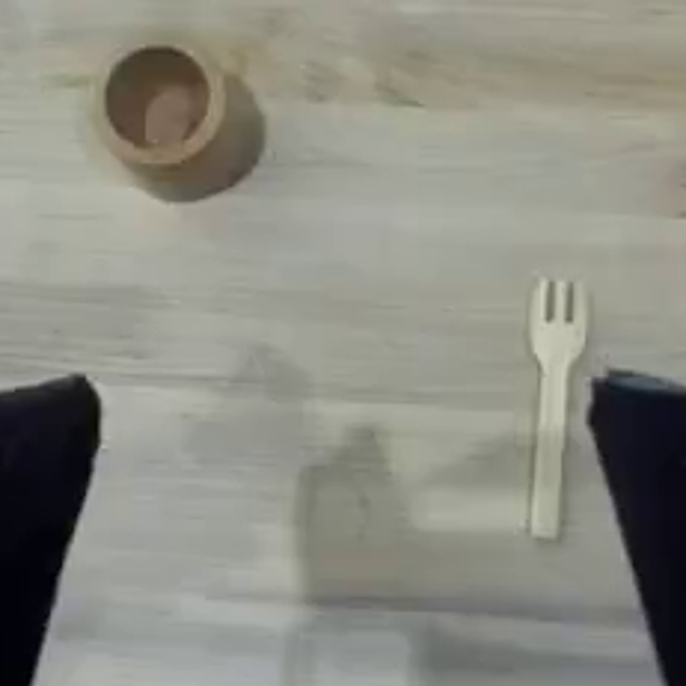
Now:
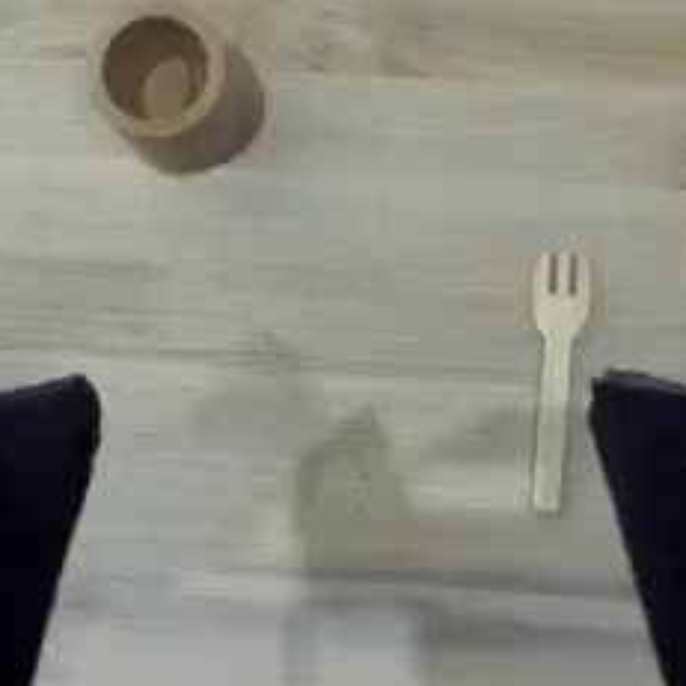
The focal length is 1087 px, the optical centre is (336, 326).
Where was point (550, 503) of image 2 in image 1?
[549, 530]
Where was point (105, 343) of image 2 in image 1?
[107, 368]
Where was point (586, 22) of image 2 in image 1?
[583, 52]
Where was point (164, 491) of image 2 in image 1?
[165, 517]
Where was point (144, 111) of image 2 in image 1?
[146, 139]
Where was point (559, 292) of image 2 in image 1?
[556, 319]
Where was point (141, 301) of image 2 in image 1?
[142, 328]
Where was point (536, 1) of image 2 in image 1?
[533, 32]
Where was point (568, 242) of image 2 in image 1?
[565, 269]
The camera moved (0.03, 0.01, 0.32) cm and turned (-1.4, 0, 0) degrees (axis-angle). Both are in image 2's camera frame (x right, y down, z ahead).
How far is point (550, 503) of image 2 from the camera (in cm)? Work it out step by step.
Match in image 1: (549, 530)
Lens distortion: small
With the camera's turn undone = (549, 530) rotated by (1.4, 0, 0) degrees = (548, 503)
Disparity in x = 548 - 550 = -2 px, too small to triangulate
Depth ≈ 46.4 cm
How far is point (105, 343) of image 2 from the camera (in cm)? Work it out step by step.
Match in image 1: (107, 368)
Lens distortion: small
With the camera's turn undone = (107, 368) rotated by (1.4, 0, 0) degrees = (107, 341)
Disparity in x = 107 - 105 = 2 px, too small to triangulate
Depth ≈ 48.4 cm
